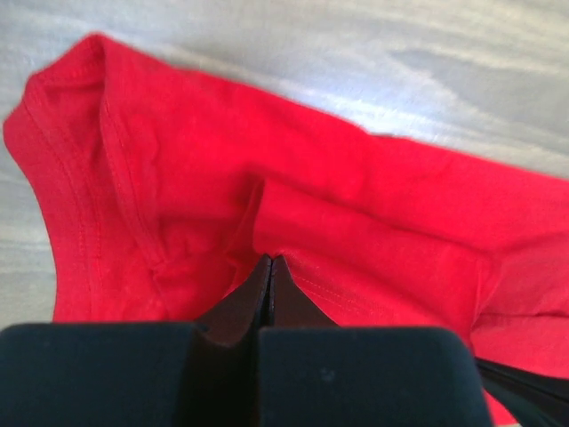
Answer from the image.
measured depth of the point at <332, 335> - 0.03 m
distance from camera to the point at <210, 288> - 0.19 m
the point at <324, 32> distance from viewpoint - 0.17 m
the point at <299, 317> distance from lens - 0.08 m
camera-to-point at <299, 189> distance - 0.19 m
